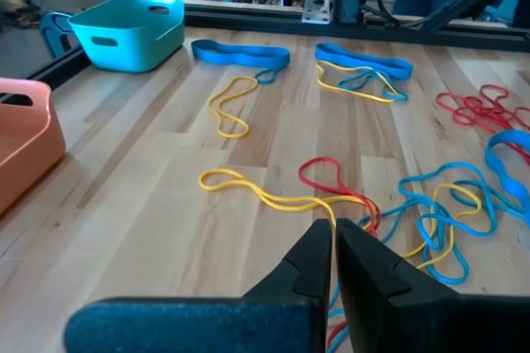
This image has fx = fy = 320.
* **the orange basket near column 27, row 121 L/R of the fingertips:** left
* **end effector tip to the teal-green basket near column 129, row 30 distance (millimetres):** 401
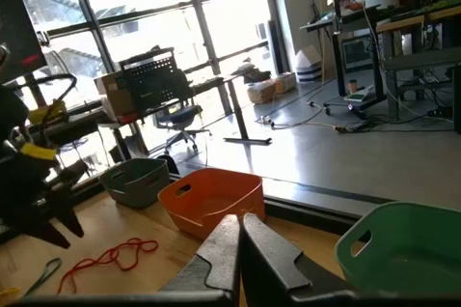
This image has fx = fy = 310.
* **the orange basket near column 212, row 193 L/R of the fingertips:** left
